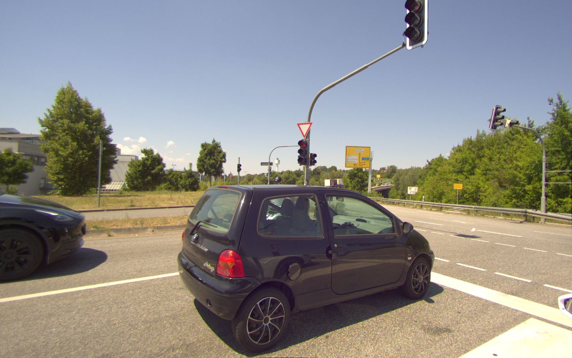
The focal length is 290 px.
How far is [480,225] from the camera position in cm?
1300

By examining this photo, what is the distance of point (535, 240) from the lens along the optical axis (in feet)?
29.8

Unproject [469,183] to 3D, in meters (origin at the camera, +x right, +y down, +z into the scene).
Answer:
(22.07, 0.29, 35.75)

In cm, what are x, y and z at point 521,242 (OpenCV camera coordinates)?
(676, 170, 849)

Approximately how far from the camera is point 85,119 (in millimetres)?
22642

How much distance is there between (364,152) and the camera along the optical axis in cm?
4976

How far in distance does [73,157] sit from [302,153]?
17.9 m

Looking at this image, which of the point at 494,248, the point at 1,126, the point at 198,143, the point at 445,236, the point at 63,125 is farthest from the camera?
the point at 1,126

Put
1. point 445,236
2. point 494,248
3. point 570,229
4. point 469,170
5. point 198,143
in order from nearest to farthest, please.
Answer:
point 494,248 < point 445,236 < point 570,229 < point 469,170 < point 198,143

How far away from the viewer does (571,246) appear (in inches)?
321

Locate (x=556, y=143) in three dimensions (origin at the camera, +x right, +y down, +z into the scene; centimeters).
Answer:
(2300, -308, 2511)

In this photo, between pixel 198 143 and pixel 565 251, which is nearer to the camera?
pixel 565 251

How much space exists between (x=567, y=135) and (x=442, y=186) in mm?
17910

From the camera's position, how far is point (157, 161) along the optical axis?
4159 cm

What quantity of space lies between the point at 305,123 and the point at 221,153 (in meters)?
33.0

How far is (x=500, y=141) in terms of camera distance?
38424 millimetres

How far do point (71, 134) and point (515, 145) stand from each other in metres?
41.0

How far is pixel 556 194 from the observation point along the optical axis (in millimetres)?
25098

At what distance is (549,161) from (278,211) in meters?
32.0

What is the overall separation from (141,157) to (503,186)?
43459 mm

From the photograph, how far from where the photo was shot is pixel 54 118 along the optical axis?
2231cm

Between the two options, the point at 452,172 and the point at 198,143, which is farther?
the point at 198,143

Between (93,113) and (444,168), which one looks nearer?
(93,113)
